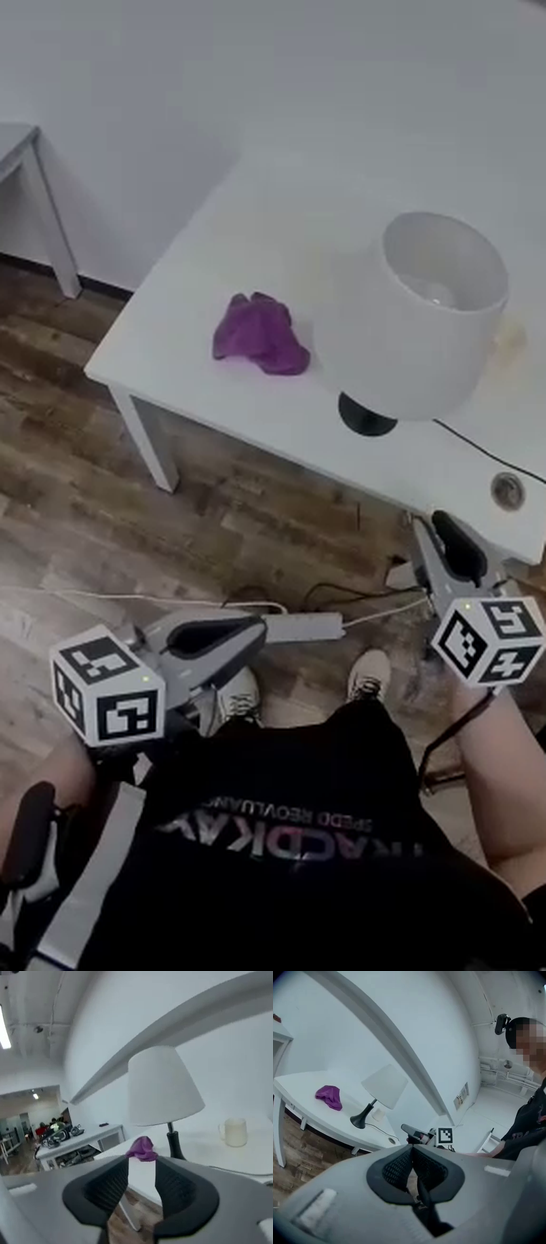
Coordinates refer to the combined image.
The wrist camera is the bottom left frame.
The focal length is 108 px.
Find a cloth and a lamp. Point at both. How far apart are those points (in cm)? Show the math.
Cloth: at (140, 1147), depth ≈ 45.1 cm
Lamp: at (164, 1086), depth ≈ 22.9 cm
Difference in the image plane ≈ 23.4 cm
Depth difference = 45.1 - 22.9 = 22.2 cm
Distance = sqrt(difference in the image plane^2 + depth difference^2) = sqrt(23.4^2 + 22.2^2) = 32.3 cm
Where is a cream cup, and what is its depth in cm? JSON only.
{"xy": [234, 1132], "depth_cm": 30.3}
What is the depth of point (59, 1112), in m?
4.51
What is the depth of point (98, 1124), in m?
1.80
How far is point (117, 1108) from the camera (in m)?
1.34
